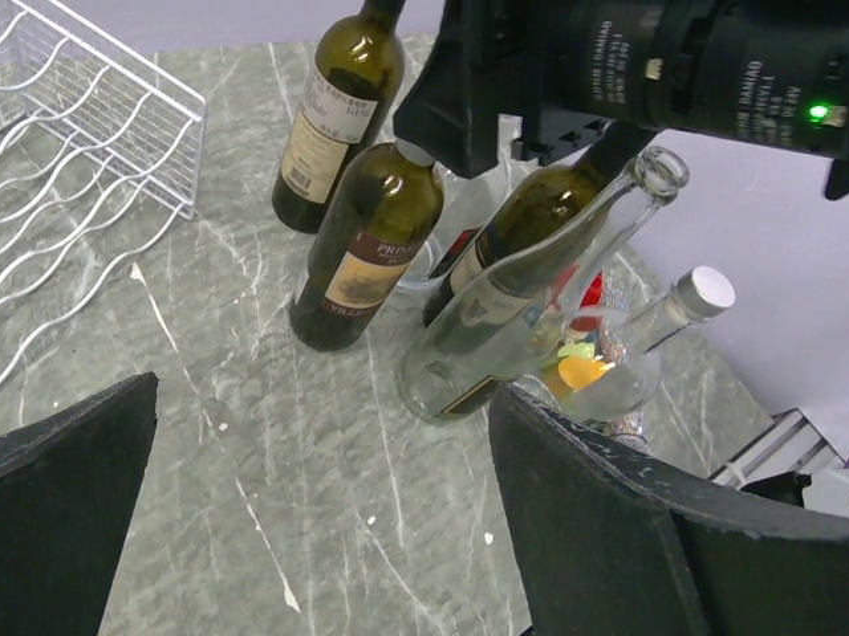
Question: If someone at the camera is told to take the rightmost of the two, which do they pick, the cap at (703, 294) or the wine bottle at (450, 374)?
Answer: the cap

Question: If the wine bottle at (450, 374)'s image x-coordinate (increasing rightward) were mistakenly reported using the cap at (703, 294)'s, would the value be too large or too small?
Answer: too large

